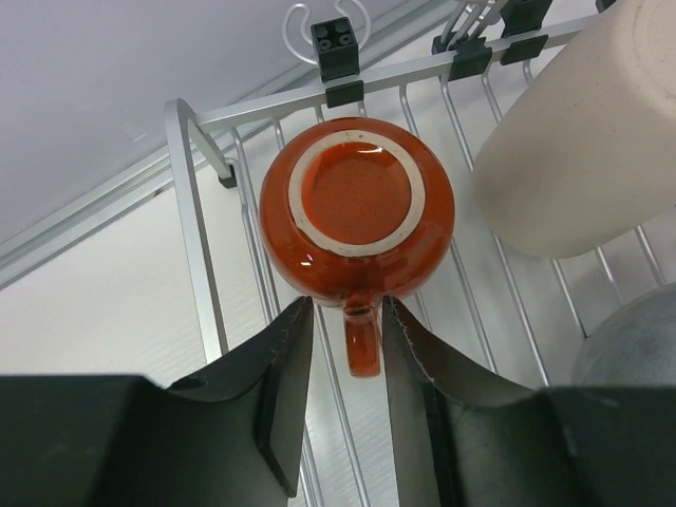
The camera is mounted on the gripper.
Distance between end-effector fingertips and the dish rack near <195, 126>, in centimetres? 12.0 centimetres
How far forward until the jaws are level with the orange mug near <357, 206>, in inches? 1.2 inches
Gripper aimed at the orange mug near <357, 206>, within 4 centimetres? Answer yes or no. yes
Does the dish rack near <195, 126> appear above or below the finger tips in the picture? above
